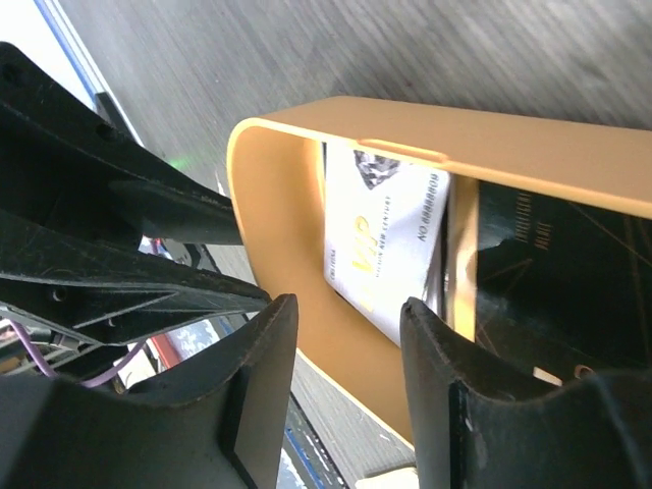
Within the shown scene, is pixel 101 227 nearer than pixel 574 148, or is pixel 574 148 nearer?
pixel 574 148

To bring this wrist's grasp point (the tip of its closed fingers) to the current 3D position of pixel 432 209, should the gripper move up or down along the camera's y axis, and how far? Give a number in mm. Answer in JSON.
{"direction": "up", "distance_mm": 31}

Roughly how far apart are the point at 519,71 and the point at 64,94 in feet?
0.514

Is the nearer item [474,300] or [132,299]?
[474,300]

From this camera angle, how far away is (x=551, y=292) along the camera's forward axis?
11.6 centimetres

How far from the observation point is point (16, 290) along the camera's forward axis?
0.162m

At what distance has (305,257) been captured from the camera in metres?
0.196

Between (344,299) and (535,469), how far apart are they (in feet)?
0.489

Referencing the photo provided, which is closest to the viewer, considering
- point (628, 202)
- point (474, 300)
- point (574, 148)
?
point (628, 202)

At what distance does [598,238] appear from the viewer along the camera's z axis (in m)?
0.100

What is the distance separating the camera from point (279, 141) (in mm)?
165

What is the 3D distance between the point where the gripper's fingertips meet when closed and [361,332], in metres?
0.041

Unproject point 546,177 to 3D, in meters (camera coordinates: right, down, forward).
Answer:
(0.039, -0.012, 0.076)

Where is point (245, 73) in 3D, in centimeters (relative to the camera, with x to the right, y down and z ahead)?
(-3.9, -8.3, 21.8)

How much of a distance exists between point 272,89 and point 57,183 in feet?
0.319

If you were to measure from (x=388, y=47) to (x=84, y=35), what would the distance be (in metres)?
0.415

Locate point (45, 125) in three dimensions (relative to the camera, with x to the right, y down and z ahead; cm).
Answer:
(-9.8, -4.2, 16.0)

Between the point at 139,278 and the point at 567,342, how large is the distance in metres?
0.143

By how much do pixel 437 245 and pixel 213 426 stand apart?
9.6 centimetres

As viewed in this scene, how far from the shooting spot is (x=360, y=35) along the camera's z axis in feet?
0.480

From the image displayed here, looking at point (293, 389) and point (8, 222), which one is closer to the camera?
point (8, 222)

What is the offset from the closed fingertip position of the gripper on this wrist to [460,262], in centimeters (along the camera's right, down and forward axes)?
(3.6, -1.4, -1.1)

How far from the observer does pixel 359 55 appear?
151 mm

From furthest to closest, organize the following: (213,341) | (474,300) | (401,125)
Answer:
(213,341)
(474,300)
(401,125)

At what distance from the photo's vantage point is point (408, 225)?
0.145 metres

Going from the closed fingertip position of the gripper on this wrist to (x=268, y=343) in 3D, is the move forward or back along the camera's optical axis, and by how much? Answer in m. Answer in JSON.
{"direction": "back", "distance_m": 0.049}

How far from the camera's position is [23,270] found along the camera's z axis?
144mm
